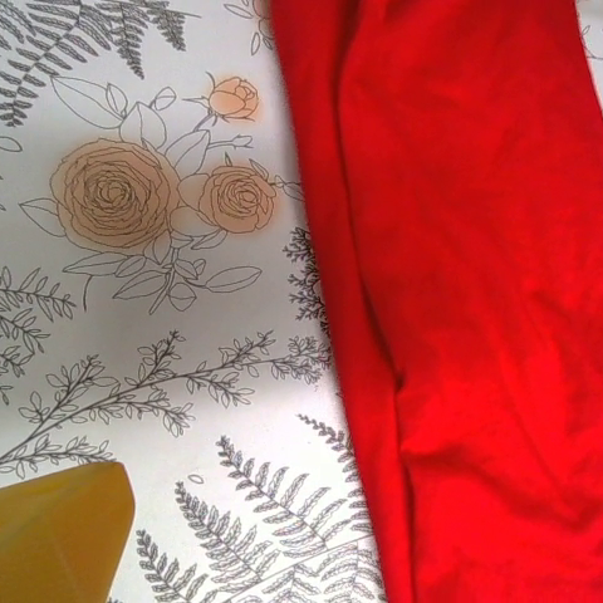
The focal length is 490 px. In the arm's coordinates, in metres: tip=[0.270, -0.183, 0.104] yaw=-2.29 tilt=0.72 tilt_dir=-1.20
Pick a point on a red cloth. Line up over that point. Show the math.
Red cloth: pixel (481, 269)
Going straight down, the gripper lands at: (279, 439)
Offset right in the image ≈ 0.082 m
Offset up in the image ≈ 0.067 m
Image right, in the arm's axes = (cos(yaw), sin(yaw)) = (cos(-2.29), sin(-2.29)) = (-0.659, -0.752)
Image up, in the arm's axes = (-sin(yaw), cos(yaw)) = (0.752, -0.659)
Move = offset right × image right + offset up × image up = 0.082 × (-0.659, -0.752) + 0.067 × (0.752, -0.659) = (-0.004, -0.106) m
New position = tip + move = (0.270, -0.183) + (-0.004, -0.106) = (0.266, -0.289) m
Length of the move = √((-0.004)² + (-0.106)²) = 0.106 m
Already lined up (within 0.02 m)? 0.106 ≥ 0.02, so no
